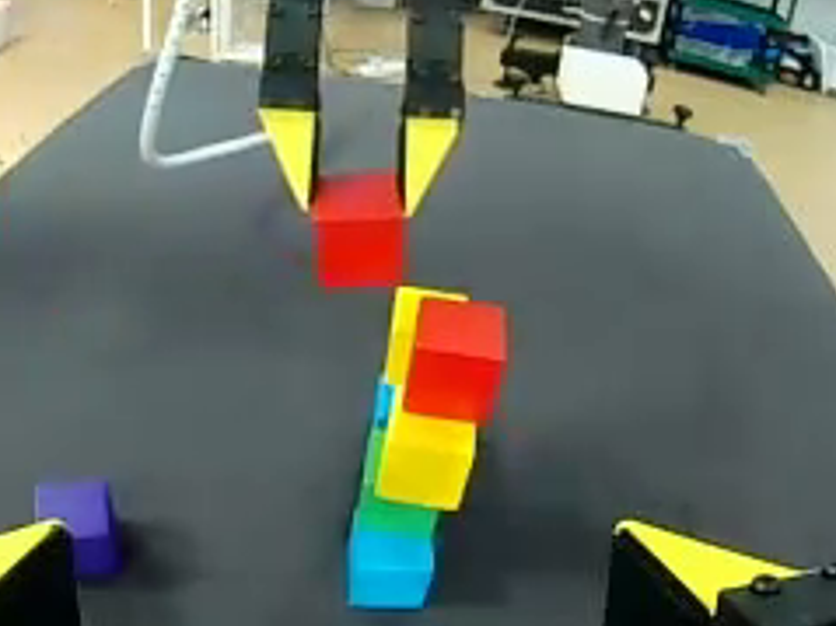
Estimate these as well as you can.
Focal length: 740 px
Query: In standard image pixel coordinates, would the check x(the yellow cube located at (428, 459)) < x(the purple cube located at (61, 501)) pass?
(1) yes
(2) no
Result: 2
Query: Which side of the yellow cube located at (428, 459), right or left as the camera sees it, would you poke so that it slides farther from the purple cube located at (61, 501)?
(1) right
(2) left
Result: 2
Query: If each object's y is its pixel distance from the top edge of the image, which is nearer zero, the purple cube located at (61, 501) or the red cube located at (358, 211)?
(1) the purple cube
(2) the red cube
Result: 2
Query: If a printer prints this photo starting from its top edge, which of the purple cube located at (61, 501) or the red cube located at (358, 211) gets printed first?
(1) the red cube
(2) the purple cube
Result: 1
